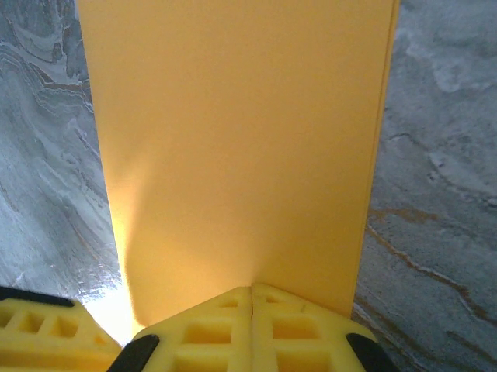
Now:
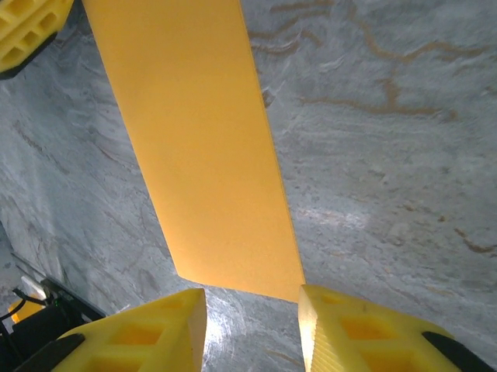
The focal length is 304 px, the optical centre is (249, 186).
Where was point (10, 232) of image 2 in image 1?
out of view
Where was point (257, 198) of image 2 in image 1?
out of view
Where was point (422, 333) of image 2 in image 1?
on the gripper
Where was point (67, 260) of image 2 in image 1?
out of view
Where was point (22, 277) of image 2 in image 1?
out of view
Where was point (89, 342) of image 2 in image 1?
on the gripper
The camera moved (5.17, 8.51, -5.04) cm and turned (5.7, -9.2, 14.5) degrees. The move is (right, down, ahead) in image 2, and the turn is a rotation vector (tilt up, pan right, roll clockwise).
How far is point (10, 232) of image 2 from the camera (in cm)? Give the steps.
In image 1: out of view, so can't triangulate
Depth by eye ≈ 55.2 cm
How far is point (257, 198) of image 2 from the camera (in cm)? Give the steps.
In image 1: out of view, so can't triangulate
Depth by eye ≈ 13.7 cm
